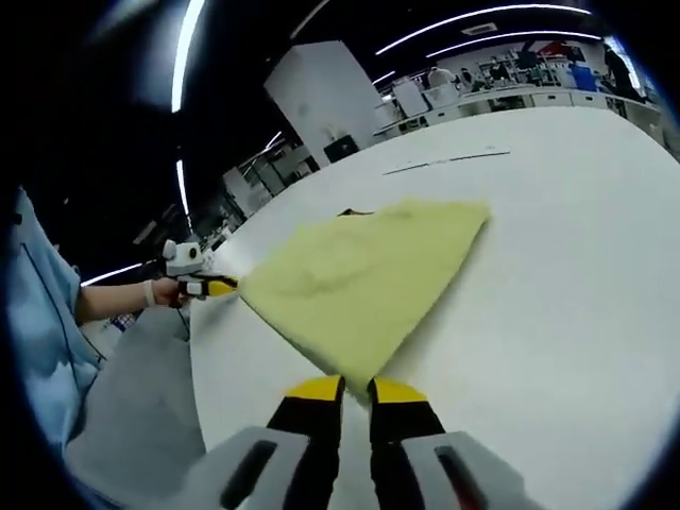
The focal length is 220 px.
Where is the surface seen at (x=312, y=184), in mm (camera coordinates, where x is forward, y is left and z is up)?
(1042, 192, 434)

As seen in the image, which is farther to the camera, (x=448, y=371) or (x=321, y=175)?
(x=321, y=175)

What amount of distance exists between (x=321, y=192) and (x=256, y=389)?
2.180 ft

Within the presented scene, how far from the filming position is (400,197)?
33.7cm

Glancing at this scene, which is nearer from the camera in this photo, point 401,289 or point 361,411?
point 361,411

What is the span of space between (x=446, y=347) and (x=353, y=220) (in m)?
0.26

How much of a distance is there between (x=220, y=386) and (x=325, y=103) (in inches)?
125.77

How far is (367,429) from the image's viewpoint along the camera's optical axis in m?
0.11

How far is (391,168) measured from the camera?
1.669 feet

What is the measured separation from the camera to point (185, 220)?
4.29 m

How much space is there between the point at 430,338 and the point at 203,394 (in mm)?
275

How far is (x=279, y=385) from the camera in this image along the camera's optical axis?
167 mm

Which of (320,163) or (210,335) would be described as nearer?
(210,335)

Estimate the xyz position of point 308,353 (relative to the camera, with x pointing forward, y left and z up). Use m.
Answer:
(0.177, 0.036, -0.068)

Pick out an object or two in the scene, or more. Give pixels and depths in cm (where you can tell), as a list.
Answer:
- strip [483,155]: 30.9 cm
- light blue sleeve [66,281]

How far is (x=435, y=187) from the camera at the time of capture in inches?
11.97

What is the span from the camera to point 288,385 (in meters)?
0.16

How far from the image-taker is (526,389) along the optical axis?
7.5cm
